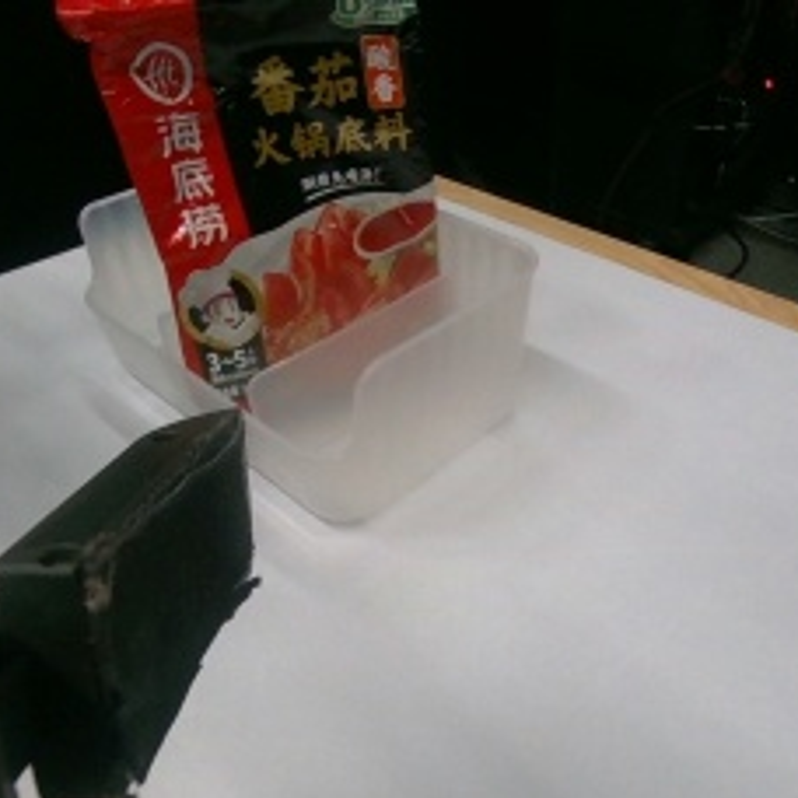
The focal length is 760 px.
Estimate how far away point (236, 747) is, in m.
0.270
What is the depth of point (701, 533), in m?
0.342
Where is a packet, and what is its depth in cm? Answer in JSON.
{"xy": [257, 89], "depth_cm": 33.3}
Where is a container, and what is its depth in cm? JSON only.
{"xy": [376, 404], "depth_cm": 30.5}
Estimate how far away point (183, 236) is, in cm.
34.3
